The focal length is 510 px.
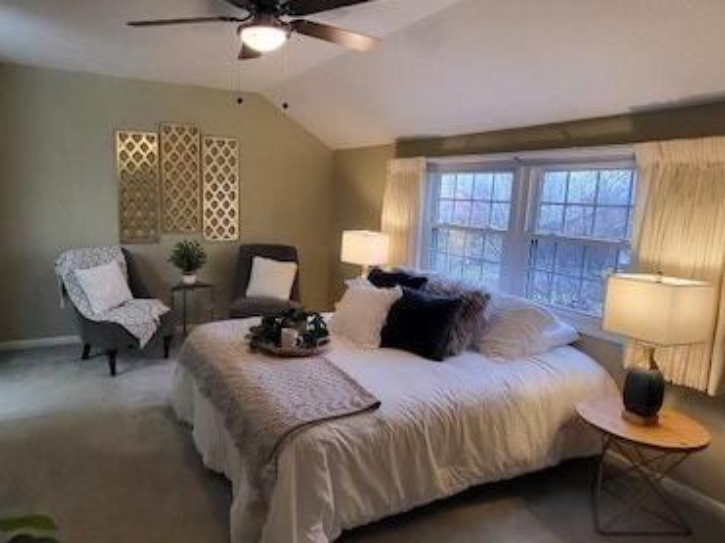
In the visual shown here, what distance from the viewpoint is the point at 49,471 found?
248cm

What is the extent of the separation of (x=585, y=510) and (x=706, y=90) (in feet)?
6.83

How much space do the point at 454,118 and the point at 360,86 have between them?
2.60ft

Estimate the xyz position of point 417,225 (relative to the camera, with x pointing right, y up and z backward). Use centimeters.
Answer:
(43, 39, -445)

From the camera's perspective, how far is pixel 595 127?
323 cm

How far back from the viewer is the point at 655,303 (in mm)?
2329

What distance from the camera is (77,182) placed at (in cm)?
432

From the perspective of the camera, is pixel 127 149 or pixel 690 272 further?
pixel 127 149

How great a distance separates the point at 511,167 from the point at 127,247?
345 centimetres

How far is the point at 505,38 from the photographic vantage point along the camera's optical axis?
290 centimetres

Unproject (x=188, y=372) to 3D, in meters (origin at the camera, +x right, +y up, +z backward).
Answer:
(-1.05, -0.60, -2.90)

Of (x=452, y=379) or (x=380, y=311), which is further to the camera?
(x=380, y=311)

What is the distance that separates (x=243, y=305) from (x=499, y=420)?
2.67 meters

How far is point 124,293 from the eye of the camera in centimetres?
416

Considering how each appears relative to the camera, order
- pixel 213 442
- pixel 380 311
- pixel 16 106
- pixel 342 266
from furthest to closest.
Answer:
pixel 342 266 > pixel 16 106 > pixel 380 311 > pixel 213 442

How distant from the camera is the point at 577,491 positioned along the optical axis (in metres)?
2.75

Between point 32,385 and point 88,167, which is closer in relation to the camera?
point 32,385

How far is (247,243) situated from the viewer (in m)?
5.28

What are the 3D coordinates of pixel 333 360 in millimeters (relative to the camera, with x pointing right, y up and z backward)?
(-178, -483, -2735)

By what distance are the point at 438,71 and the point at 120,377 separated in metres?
3.25

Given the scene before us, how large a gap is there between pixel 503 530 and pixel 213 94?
438cm

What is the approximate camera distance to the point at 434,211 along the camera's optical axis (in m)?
4.48

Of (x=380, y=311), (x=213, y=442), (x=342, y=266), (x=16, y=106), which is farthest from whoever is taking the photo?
(x=342, y=266)
